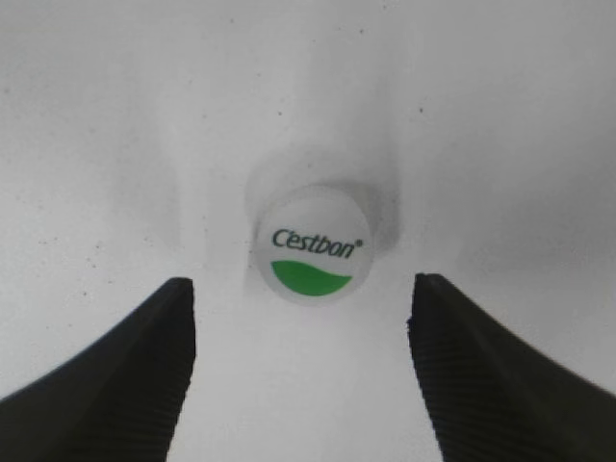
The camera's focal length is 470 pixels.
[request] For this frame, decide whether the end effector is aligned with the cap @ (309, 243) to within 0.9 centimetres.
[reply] no
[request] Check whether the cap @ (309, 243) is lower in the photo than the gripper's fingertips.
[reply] no
